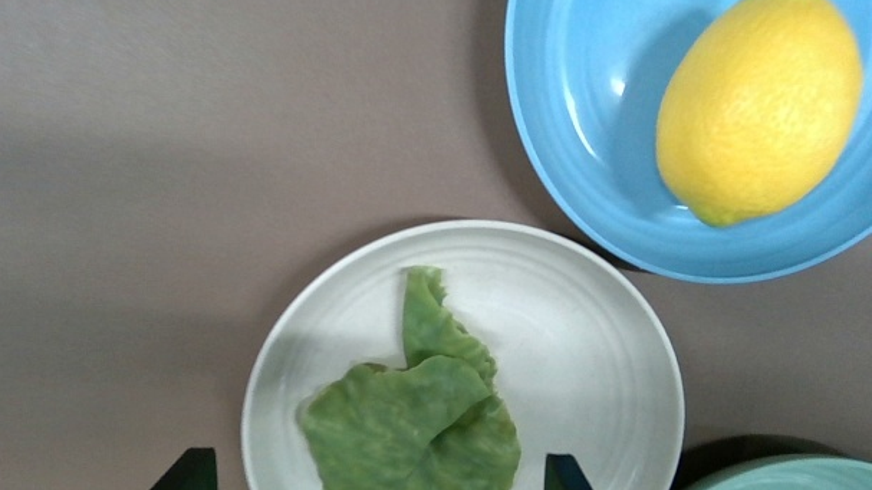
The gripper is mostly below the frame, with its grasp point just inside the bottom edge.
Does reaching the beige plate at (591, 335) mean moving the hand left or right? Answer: Right.
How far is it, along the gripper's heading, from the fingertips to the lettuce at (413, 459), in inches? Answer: 3.4 in.
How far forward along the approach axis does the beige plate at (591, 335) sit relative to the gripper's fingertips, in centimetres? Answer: 9.6 cm.
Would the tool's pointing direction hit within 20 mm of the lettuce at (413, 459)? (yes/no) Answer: No.
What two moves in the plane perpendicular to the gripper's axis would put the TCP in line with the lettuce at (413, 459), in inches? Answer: 0.3 in to the right, 1.3 in down.
